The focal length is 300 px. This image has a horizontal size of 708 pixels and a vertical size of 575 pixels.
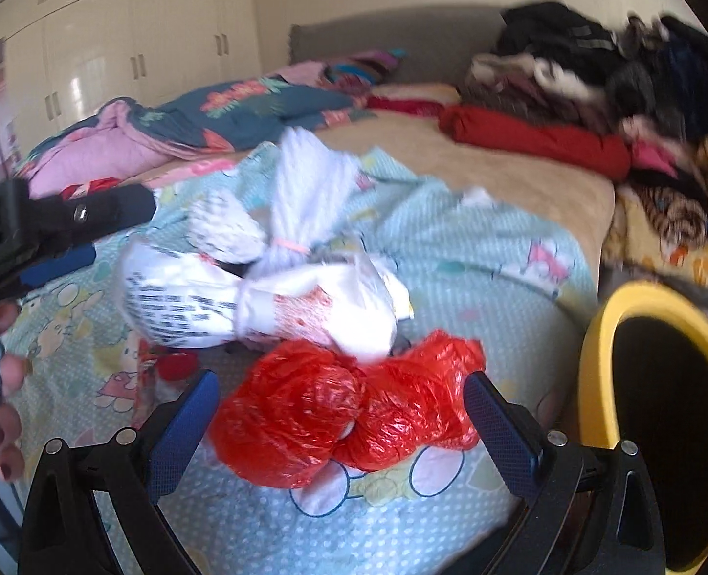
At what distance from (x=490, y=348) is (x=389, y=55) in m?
1.606

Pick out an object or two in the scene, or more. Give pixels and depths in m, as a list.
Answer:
- knotted white plastic bag (266, 287): 0.140 m
- light-blue cartoon blanket (467, 273): 0.247 m
- crumpled red plastic bag (344, 409): 0.112 m

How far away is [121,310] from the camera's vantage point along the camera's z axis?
0.125 metres

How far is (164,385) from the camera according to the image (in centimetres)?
17.1

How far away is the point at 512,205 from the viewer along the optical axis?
0.999 feet

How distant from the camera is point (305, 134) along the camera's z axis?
0.614 feet

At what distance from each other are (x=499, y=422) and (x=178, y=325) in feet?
0.465

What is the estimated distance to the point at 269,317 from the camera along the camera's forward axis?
0.131m

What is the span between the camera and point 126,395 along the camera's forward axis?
0.167m

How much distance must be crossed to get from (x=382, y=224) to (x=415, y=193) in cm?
6.7

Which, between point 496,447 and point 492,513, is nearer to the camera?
point 496,447

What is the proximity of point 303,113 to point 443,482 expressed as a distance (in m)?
0.948

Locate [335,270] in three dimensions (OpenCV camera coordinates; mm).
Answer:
(-9, -9, 152)

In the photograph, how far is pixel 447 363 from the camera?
133 millimetres

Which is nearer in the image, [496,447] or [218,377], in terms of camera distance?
[496,447]

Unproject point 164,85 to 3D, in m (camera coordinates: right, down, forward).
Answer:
(-1.561, -1.709, 1.702)

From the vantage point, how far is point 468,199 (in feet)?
1.047

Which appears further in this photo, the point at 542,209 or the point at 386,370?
the point at 542,209
